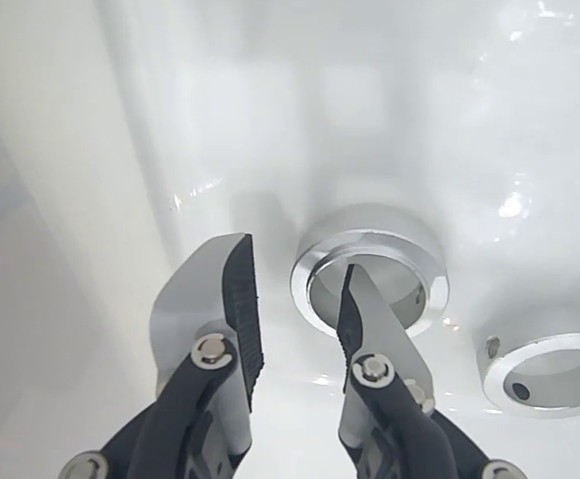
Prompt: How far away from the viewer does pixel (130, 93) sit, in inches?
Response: 4.4 in

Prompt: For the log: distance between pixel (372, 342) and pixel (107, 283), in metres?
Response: 0.119 m

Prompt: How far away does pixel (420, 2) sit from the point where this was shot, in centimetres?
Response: 8.7 cm

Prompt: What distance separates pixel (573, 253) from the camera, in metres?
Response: 0.114 m

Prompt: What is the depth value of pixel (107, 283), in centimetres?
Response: 16.2 cm

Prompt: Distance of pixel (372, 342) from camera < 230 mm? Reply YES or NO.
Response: YES

